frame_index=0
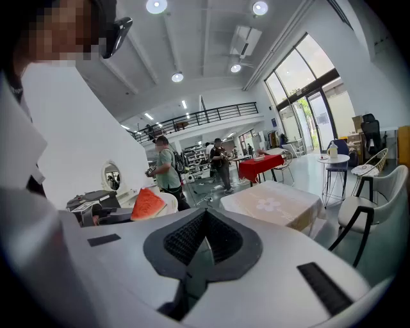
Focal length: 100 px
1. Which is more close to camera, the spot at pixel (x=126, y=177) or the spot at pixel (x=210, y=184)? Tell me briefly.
The spot at pixel (x=126, y=177) is closer to the camera.
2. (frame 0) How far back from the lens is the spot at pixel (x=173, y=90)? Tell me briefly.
That's 4.97 metres.
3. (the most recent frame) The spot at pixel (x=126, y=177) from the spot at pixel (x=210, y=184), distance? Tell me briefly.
They're about 2.82 metres apart.
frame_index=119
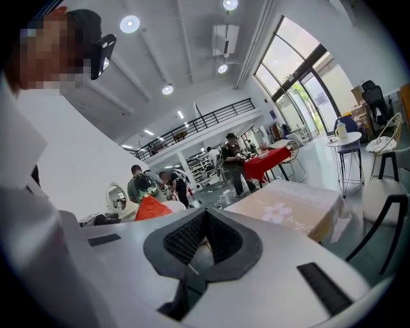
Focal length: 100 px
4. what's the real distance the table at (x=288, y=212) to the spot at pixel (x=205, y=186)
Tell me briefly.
About 5.11 metres apart.
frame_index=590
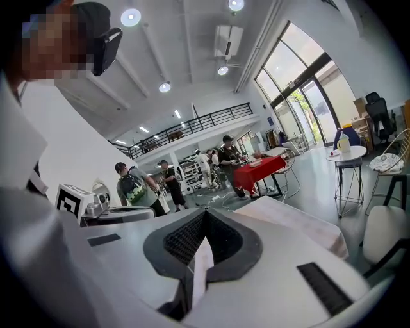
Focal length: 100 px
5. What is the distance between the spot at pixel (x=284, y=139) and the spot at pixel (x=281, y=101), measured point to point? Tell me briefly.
approx 1.70 metres
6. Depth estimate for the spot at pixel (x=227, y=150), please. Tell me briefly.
The camera is 2.12 metres from the spot at pixel (x=227, y=150).
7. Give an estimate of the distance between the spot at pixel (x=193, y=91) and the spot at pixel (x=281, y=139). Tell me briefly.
Looks like 5.36 metres.
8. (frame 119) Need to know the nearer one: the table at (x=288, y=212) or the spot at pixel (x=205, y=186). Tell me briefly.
the table at (x=288, y=212)
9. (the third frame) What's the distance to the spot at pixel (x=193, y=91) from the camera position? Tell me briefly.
Around 5.04 metres.
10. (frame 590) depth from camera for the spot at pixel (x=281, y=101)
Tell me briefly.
Somewhere near 3.19 metres.
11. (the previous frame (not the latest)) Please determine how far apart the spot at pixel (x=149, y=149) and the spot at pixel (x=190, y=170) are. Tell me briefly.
They're about 2.87 metres apart.
